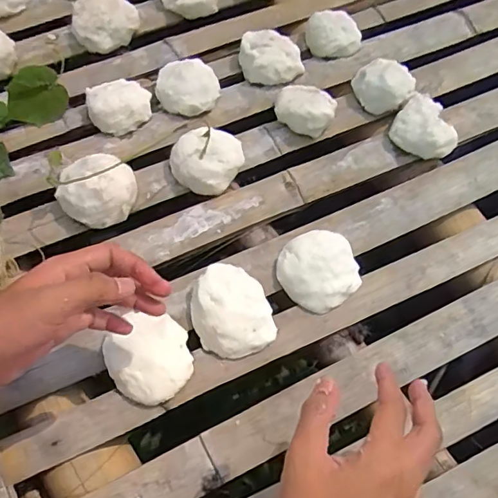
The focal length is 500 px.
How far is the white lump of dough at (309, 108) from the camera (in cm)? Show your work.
Edges: (277, 95), (333, 119)
True size: about 7.5 cm
Size in the image = sqrt((333 - 277)^2 + (119 - 95)^2) = 61 px
Distance from the camera = focal length * true size / size in the image = 500 * 7.5 / 61 = 61.5 cm
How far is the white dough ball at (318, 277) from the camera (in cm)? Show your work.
Edges: (275, 270), (359, 270)
True size: about 8.9 cm
Size in the image = 359 - 275 = 84 px
Distance from the camera = focal length * true size / size in the image = 500 * 8.9 / 84 = 53.0 cm
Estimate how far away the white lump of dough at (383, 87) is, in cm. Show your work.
Edges: (359, 103), (407, 68)
True size: about 7.5 cm
Size in the image = sqrt((407 - 359)^2 + (103 - 68)^2) = 59 px
Distance from the camera = focal length * true size / size in the image = 500 * 7.5 / 59 = 63.6 cm
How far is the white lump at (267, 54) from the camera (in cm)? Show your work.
Edges: (238, 58), (301, 58)
True size: about 8.3 cm
Size in the image = 301 - 238 = 63 px
Distance from the camera = focal length * true size / size in the image = 500 * 8.3 / 63 = 65.9 cm
